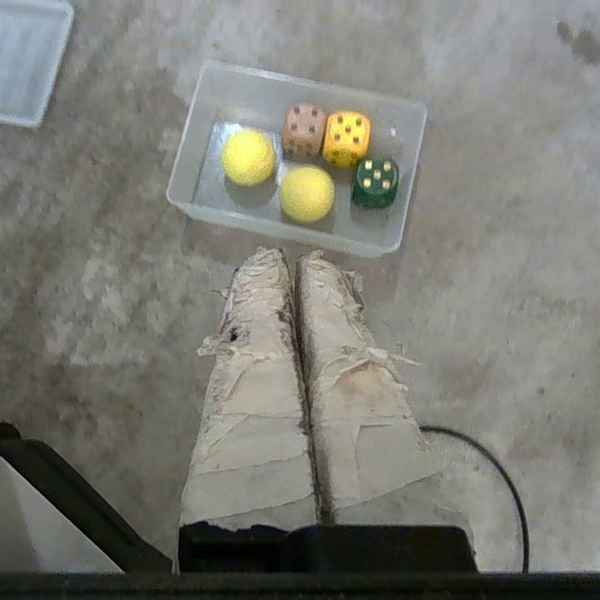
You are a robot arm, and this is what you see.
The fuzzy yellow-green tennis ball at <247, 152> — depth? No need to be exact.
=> 62 centimeters
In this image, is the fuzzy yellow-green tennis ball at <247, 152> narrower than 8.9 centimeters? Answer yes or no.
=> yes
